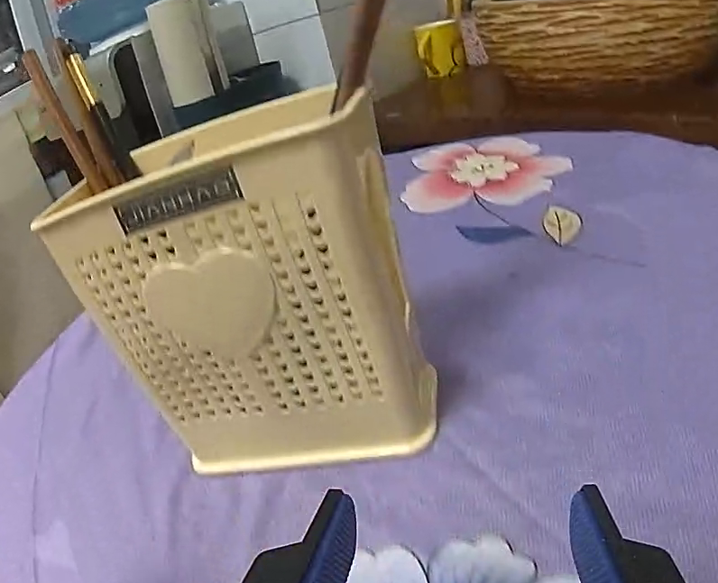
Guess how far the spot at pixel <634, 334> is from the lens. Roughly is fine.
About 26 centimeters

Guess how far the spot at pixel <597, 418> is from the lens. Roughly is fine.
About 22 centimeters

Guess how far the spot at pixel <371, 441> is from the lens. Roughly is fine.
About 25 centimeters

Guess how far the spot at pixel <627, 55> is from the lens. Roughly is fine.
About 58 centimeters

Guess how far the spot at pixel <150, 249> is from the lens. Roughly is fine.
About 20 centimeters

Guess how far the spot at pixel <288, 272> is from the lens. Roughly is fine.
About 20 centimeters

